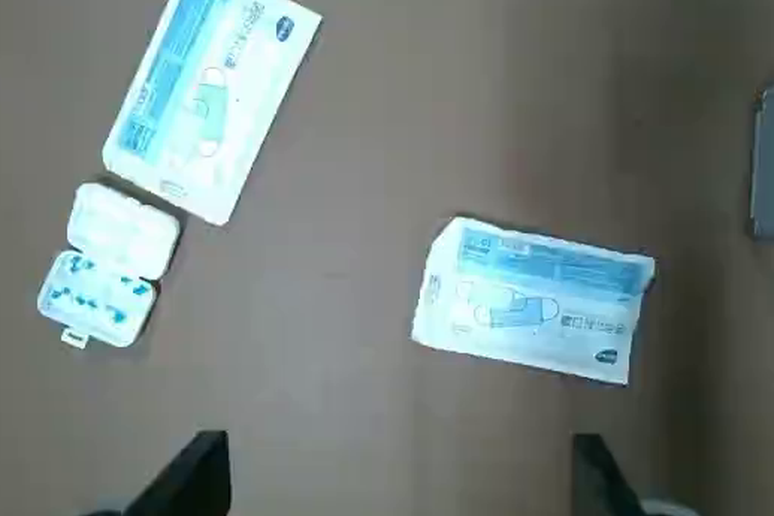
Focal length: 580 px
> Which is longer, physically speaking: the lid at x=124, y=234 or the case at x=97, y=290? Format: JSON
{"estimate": "case"}
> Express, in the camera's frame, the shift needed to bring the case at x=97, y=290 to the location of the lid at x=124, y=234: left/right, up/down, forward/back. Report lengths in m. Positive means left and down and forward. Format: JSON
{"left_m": -0.035, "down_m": -0.061, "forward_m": -0.009}
